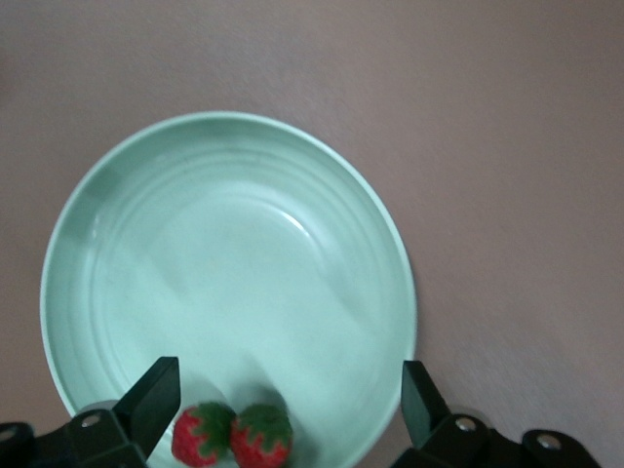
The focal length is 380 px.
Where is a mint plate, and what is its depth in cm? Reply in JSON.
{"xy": [391, 245], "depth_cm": 18.1}
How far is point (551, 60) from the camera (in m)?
0.187
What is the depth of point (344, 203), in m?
0.192
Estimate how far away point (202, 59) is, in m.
0.218
